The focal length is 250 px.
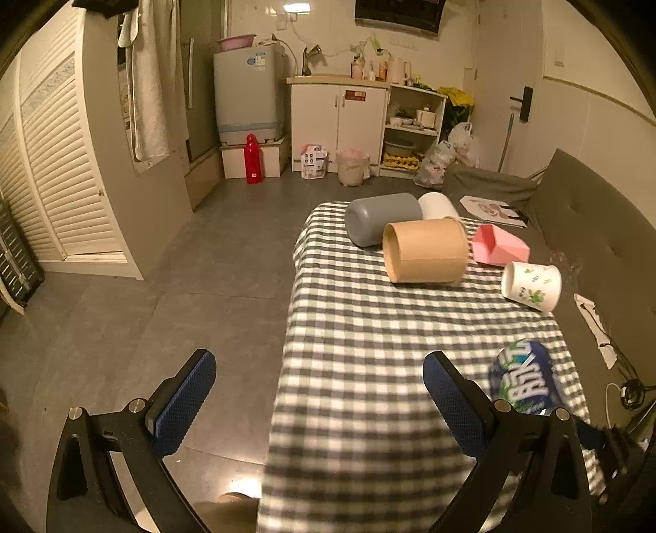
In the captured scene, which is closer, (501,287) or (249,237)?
(501,287)

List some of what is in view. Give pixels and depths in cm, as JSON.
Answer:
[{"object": "grey cup", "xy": [381, 217], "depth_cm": 32.4}, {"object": "washing machine", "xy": [248, 103], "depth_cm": 143.1}, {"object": "red bottle", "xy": [253, 160], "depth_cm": 165.4}]

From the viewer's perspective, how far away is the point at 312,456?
0.164 m

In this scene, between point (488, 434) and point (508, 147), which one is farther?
point (508, 147)

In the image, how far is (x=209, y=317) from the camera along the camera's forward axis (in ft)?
2.861

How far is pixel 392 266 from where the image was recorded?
0.313 m

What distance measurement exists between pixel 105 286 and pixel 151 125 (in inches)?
32.34

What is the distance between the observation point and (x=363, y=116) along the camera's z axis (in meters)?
1.581

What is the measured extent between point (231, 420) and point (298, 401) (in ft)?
1.845

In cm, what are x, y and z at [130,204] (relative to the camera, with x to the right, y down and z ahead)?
(-82.7, -33.3, 84.5)

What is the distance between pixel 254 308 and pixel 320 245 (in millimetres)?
621

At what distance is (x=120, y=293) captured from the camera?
928 mm

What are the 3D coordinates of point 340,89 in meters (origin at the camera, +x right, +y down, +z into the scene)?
(0.158, -1.384, 1.440)

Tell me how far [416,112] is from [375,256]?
6.585ft

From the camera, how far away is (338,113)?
5.171 ft

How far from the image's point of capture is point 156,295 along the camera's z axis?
93.1 centimetres

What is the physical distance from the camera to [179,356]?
74.3cm

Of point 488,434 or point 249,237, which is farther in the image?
point 249,237
